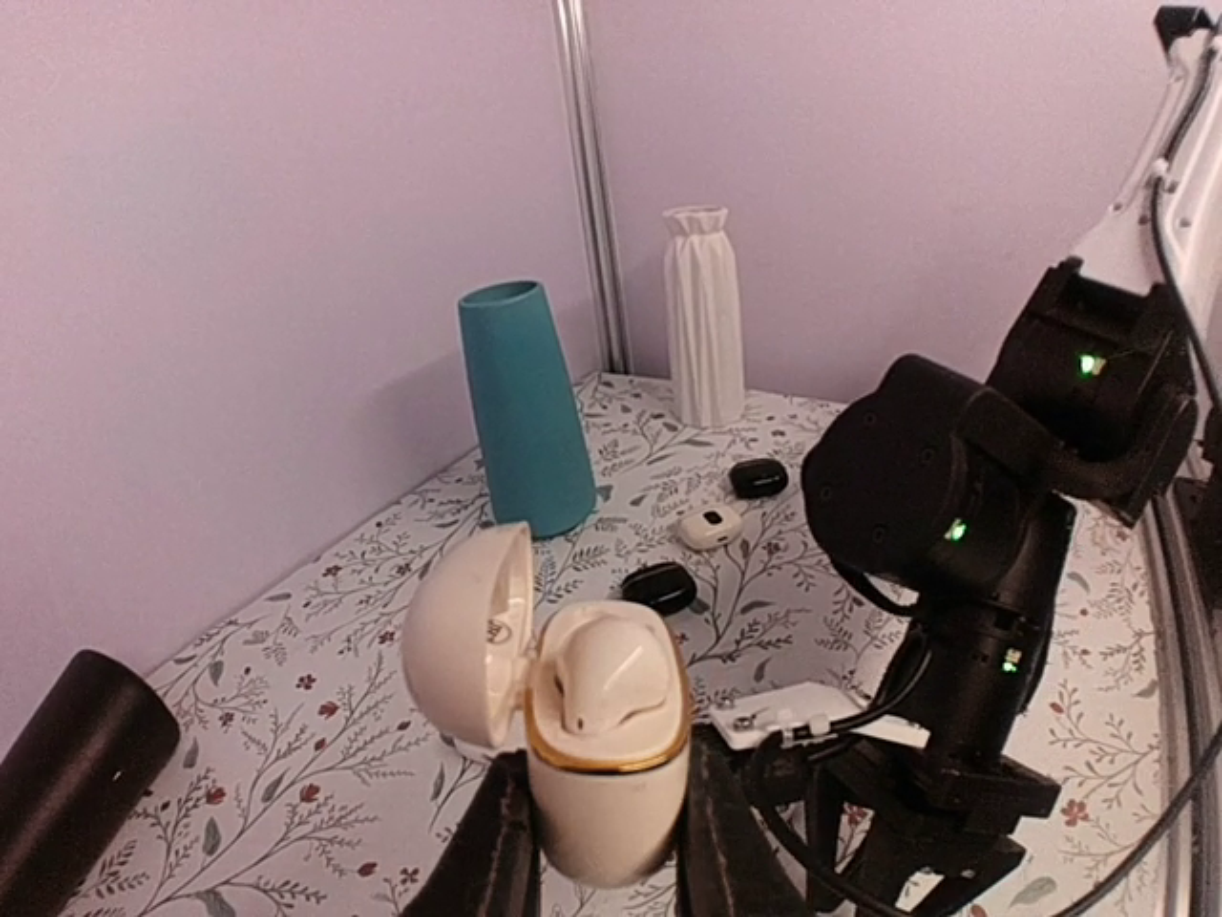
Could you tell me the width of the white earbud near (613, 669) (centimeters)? 1.4 cm
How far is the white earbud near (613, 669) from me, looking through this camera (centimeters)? 7.8 cm
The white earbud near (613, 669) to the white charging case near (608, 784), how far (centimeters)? 1.4 cm
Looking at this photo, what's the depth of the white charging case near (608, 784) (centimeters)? 7.0 cm
